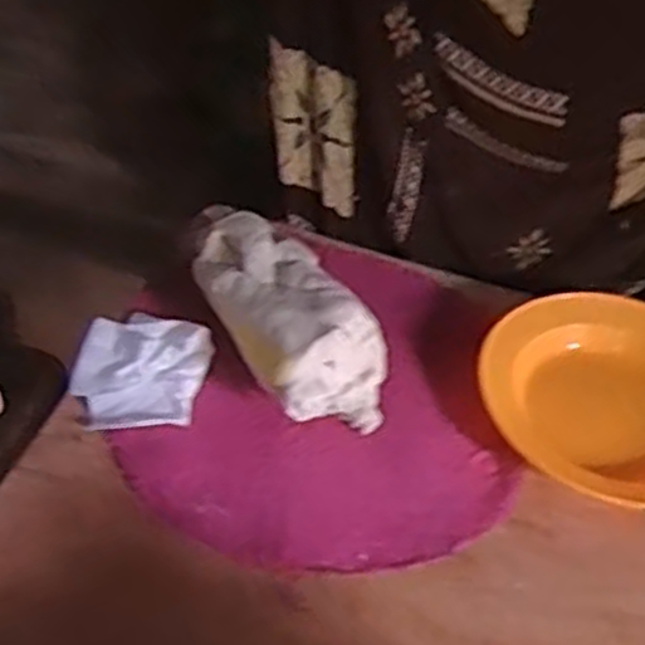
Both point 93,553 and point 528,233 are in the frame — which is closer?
point 93,553

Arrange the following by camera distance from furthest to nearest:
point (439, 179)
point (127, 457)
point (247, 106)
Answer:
point (247, 106)
point (439, 179)
point (127, 457)

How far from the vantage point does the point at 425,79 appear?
2.631 ft

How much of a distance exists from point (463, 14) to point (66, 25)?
1.875 feet

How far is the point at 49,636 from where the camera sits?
0.615 meters

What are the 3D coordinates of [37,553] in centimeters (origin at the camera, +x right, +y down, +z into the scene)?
(-20.1, 16.3, 64.9)

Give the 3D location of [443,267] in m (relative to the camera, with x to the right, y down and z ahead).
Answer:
(0.119, -0.055, 0.922)

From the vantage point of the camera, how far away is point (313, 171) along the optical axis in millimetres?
906

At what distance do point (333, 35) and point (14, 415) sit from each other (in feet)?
1.707

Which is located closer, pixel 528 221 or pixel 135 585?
pixel 135 585

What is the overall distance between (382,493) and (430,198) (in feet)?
1.013

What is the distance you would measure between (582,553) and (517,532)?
0.162 ft

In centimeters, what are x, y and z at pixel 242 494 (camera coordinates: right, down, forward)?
(-6.0, 12.9, 69.4)

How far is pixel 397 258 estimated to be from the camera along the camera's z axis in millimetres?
927

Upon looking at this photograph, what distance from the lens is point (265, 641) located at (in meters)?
0.617

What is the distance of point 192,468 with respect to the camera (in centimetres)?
70.7

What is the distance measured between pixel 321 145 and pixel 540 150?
0.201 metres

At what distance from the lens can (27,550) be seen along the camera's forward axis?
651mm

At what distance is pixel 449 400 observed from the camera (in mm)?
780

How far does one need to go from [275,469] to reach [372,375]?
0.115 m

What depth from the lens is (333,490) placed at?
2.315ft

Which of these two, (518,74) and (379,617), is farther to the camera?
(518,74)

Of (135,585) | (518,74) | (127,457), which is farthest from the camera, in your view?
(518,74)
